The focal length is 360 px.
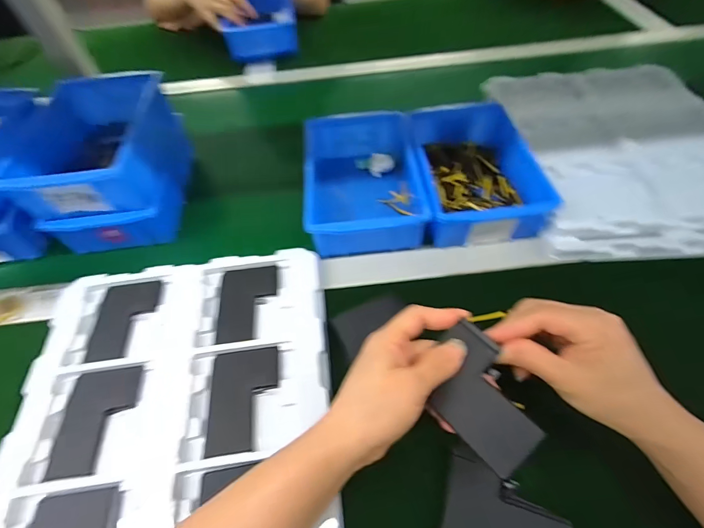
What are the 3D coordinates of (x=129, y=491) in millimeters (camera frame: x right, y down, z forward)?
(-180, 184, 290)

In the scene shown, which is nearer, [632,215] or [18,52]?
[632,215]

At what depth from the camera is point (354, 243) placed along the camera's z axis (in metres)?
0.429

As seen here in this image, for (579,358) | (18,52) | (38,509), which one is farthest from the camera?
(18,52)

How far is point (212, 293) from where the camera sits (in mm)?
393

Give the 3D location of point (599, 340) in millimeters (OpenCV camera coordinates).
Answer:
(159, 49, 231)

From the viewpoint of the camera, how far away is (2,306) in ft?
1.359

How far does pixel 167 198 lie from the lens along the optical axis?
0.447m

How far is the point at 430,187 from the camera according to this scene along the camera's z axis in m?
0.408

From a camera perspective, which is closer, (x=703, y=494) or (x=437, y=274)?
(x=703, y=494)

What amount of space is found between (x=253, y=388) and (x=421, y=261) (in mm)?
221

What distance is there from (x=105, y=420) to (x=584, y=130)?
694 mm

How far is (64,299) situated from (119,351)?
0.099 metres

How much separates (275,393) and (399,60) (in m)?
0.659

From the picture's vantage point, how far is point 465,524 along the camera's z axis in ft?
1.067

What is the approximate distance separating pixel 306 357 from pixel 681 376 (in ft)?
1.359

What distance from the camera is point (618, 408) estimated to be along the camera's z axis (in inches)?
9.21

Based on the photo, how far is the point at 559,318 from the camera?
24.8 cm

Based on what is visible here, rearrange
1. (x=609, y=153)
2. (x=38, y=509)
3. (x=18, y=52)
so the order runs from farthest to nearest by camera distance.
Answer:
(x=18, y=52), (x=609, y=153), (x=38, y=509)

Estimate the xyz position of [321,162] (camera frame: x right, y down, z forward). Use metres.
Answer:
(-0.044, -0.148, 0.521)

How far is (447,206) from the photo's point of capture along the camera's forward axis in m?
0.455

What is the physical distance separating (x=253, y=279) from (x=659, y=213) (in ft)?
1.594

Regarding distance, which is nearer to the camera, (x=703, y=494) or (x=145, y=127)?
(x=703, y=494)
